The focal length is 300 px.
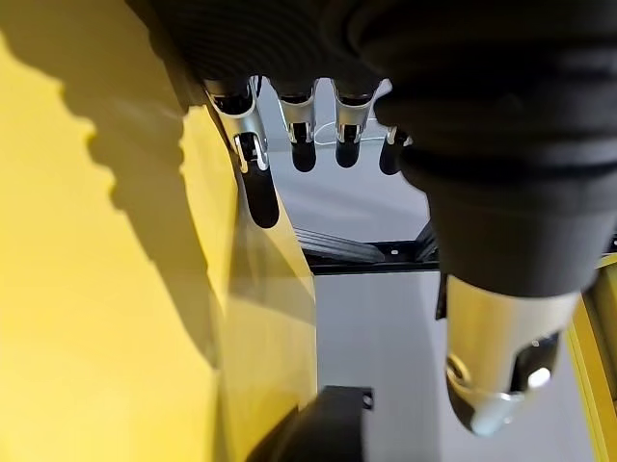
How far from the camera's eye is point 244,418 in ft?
0.419

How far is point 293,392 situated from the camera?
0.678 feet

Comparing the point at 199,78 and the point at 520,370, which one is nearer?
the point at 520,370

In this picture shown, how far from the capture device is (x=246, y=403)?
0.131 metres

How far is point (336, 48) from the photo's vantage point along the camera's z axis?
65mm

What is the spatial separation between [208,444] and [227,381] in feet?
0.068

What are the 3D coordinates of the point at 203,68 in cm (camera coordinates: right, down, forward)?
(-3.6, -5.8, 9.8)

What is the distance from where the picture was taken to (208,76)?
102mm

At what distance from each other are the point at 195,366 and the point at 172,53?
3.79 inches

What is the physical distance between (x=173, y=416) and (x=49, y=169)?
0.067 meters

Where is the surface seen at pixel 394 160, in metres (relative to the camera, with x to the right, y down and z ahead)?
(0.044, -0.049, 0.168)

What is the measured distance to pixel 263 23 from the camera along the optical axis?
7.4cm

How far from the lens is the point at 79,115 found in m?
0.059

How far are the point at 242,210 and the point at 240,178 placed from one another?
0.048ft

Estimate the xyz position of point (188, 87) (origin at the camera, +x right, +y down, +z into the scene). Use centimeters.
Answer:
(-4.2, -5.3, 10.0)

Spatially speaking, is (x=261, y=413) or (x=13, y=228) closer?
(x=13, y=228)

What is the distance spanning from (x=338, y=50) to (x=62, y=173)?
6.0cm

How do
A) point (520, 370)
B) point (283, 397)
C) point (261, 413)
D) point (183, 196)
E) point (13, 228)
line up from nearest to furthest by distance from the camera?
point (13, 228) → point (520, 370) → point (183, 196) → point (261, 413) → point (283, 397)

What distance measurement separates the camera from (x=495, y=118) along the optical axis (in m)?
0.048

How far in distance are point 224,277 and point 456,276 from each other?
84 mm

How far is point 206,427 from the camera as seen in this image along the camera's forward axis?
9.9 cm

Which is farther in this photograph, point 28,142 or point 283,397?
point 283,397

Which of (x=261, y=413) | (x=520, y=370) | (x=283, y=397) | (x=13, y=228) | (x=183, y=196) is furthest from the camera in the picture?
(x=283, y=397)
